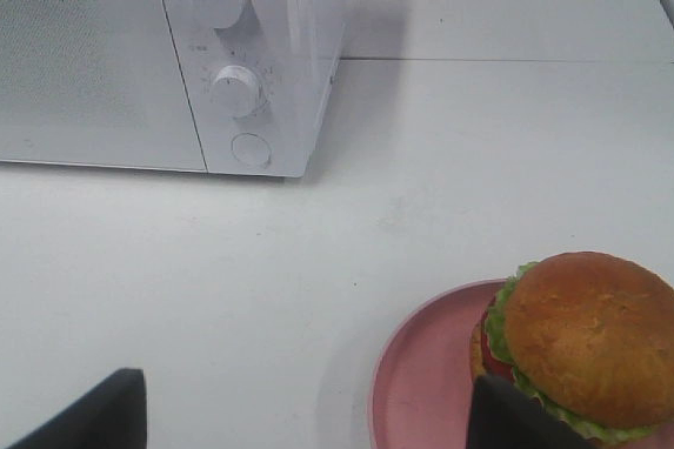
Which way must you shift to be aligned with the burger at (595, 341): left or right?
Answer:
Right
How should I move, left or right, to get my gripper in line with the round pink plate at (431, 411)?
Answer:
Right
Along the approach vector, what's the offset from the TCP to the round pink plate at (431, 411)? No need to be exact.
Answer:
22 centimeters
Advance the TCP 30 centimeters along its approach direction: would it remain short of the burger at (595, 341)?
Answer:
Nope
